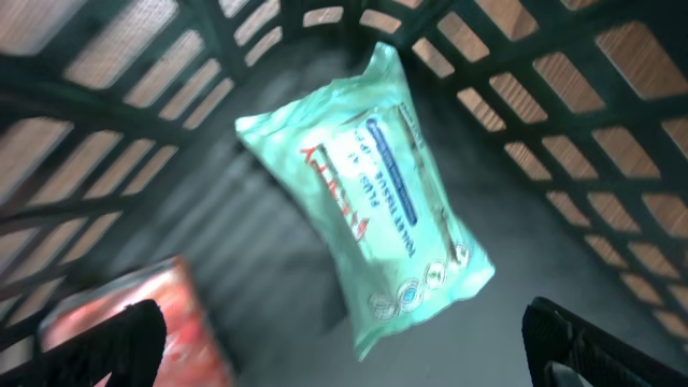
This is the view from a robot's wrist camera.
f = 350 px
Q: For this photo, is the point at (70,309) or the point at (607,321) closer to the camera?
A: The point at (70,309) is closest.
Q: What's the z-distance of the point at (463,231) from the camera?
A: Looks like 6.3 in.
Q: In this photo, does the point at (614,180) lie less than 4 in from the point the shot was taken from? Answer yes or no.
A: No
Q: If I drew a straight line from the point at (152,185) to the point at (88,305), how long would it be?
A: Roughly 2.1 in.
Q: How much distance separates the camera from the point at (590,188)?
A: The point at (590,188) sits about 6.1 in away.
